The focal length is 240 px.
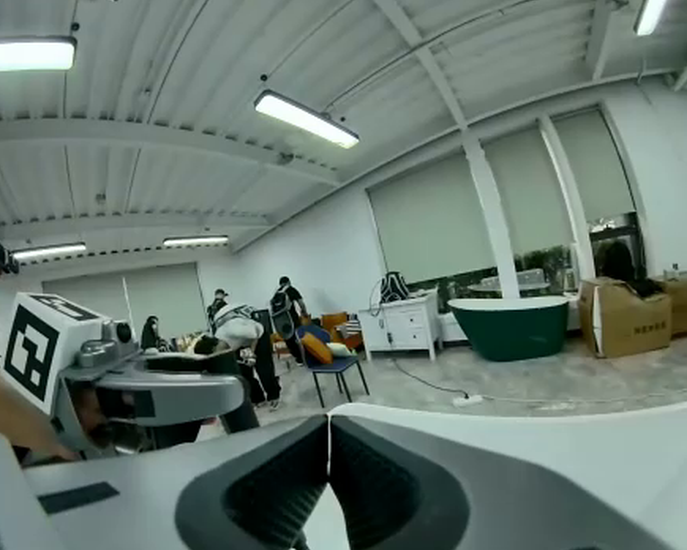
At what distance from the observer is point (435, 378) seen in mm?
2153

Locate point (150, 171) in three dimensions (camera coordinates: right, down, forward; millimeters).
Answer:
(-2053, -1158, 2056)

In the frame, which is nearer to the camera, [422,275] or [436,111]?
[436,111]

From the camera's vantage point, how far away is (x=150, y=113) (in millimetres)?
1378

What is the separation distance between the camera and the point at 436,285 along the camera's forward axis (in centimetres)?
313.6

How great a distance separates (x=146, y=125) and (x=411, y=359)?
142.04 inches

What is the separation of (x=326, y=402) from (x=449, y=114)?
11.324 ft

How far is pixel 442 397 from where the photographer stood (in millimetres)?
1773

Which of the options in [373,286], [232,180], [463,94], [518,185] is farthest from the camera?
[373,286]

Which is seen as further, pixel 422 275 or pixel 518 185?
pixel 422 275

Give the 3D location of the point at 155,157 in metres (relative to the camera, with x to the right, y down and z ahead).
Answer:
(-1.857, -1.219, 1.900)

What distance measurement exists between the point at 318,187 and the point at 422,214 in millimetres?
1664

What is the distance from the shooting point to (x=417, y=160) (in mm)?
2980

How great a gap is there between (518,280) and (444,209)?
4.165 feet

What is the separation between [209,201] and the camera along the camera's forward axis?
10.490 ft

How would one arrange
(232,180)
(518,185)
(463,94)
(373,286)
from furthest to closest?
(373,286)
(232,180)
(518,185)
(463,94)

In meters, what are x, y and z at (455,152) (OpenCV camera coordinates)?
(1.429, -1.575, 2.764)

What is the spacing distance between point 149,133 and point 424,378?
332.9 cm

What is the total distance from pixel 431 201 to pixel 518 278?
1.455 meters

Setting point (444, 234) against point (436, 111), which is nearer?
point (436, 111)

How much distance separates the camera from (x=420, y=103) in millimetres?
2234

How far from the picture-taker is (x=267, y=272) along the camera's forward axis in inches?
188.74

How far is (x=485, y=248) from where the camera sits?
8.912ft
